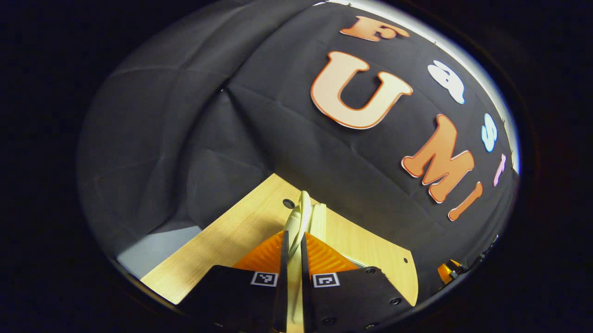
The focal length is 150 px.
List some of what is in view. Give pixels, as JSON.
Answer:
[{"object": "cream loop handle", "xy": [305, 217]}]

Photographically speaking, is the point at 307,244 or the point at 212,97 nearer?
the point at 307,244

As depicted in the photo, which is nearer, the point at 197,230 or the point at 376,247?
the point at 376,247

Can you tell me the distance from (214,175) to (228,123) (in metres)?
0.325

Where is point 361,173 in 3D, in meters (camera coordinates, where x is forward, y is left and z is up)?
(0.557, -0.263, -0.015)

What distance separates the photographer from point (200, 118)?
0.538 metres

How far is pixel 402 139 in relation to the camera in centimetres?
44.2

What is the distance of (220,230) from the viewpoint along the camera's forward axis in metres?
0.322

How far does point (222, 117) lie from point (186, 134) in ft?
0.635

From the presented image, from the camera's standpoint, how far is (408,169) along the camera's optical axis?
47.7cm

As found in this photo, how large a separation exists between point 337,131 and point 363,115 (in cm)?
12.3

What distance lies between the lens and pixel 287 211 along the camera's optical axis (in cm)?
55.3

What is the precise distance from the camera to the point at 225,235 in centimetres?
31.9

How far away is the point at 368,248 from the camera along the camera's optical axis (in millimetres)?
583

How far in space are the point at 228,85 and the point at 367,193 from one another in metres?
0.821

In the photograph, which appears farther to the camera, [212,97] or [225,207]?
[225,207]

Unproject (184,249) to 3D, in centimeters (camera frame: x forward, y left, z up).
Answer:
(21.2, 24.7, -19.8)

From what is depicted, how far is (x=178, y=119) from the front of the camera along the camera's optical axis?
416 mm
